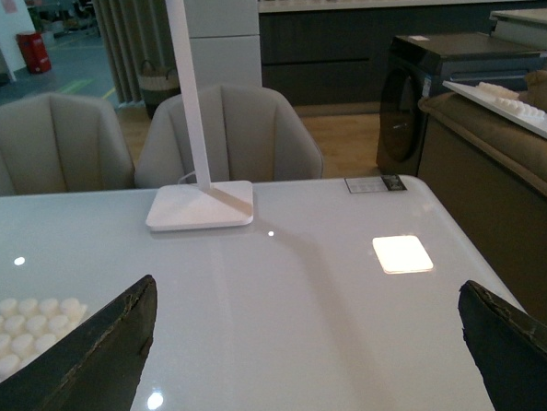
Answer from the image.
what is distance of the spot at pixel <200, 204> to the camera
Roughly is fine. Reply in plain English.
I'd estimate 814 mm.
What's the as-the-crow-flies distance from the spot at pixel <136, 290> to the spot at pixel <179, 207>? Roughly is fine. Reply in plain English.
About 737 mm, straight-line.
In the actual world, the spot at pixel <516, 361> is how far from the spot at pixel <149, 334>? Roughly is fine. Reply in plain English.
The distance is about 86 mm.
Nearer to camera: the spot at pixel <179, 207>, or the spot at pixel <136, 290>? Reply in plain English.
The spot at pixel <136, 290> is the nearer one.
